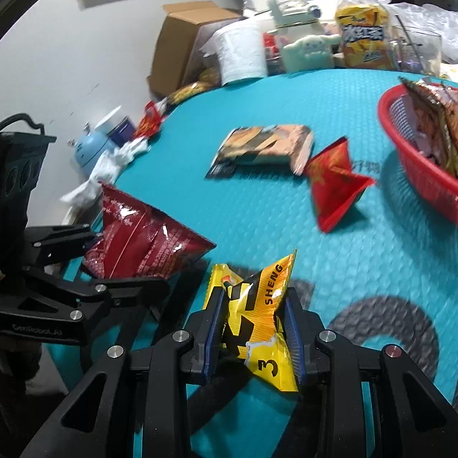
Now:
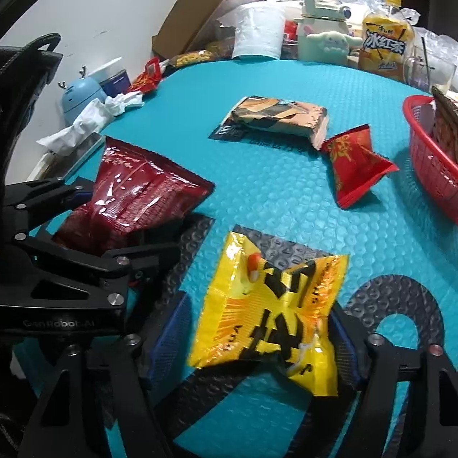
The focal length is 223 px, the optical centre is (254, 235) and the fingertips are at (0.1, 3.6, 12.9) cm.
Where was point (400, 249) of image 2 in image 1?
[387, 266]
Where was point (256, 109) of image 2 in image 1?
[241, 142]
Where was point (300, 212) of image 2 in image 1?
[282, 244]
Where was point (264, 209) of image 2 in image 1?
[250, 246]
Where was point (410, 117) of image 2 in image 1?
[383, 120]
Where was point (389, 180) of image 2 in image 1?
[377, 190]
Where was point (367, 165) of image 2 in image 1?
[343, 184]
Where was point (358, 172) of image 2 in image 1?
[334, 194]
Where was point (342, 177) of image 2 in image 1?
[319, 202]
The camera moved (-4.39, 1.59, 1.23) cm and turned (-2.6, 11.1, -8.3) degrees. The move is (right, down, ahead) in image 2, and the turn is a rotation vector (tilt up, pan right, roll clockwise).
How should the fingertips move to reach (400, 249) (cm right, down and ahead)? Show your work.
Same point in image 1: (387, 266)
Lens distortion: too large to triangulate
Estimated depth ≈ 13.2 cm
Right of the camera ≈ 10.3 cm
Down from the camera ≈ 0.9 cm
From the fingertips = (right, down, depth) - fingertips = (10.3, 0.9, 13.2) - (0.1, 3.6, 12.9) = (10.2, -2.7, 0.3) cm
Is that point where the fingertips would close? no
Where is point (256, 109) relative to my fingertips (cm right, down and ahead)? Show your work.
Same point in image 1: (241, 142)
Lens distortion: large, but it has little effect on this depth
With the camera's turn undone = (241, 142) rotated by (2.6, -11.1, 8.3) degrees = (211, 123)
Shift in x = 211 - 256 = -45 px
Pixels from centre = 211 - 254 = -43 px
Depth = (focal length × move right - pixels from centre × move ahead) / shift = (223 × (-4.39) - (-43) × 1.23) / (-45) = (-978.97 - (-52.89)) / (-45) = -926.08 / (-45) = 20.6 cm
Right of the camera ≈ 0.3 cm
Down from the camera ≈ -13.2 cm
From the fingertips = (right, down, depth) - fingertips = (0.3, -13.2, 20.6) - (0.1, 3.6, 12.9) = (0.2, -16.8, 7.7) cm
Is that point where the fingertips would close? no
